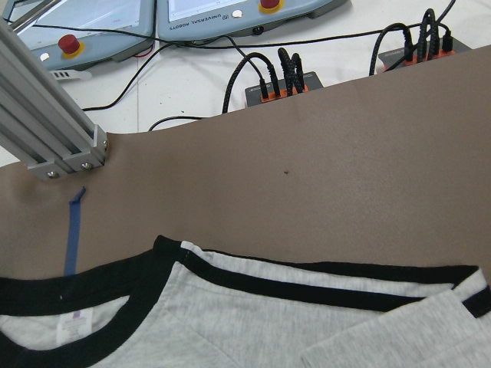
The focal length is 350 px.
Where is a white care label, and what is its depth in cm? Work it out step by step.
Pixel: (74, 327)
Edge pixels: (56, 331), (91, 322)
Size in pixels = √((91 - 56)² + (331 - 322)²) = 36 px
Real size ≈ 2.7 cm
Distance = focal length × real size / size in pixels = 350 × 2.7 / 36 = 26.3 cm
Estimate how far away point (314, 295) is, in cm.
23.7
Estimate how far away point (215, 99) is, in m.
0.483
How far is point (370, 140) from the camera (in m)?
0.291
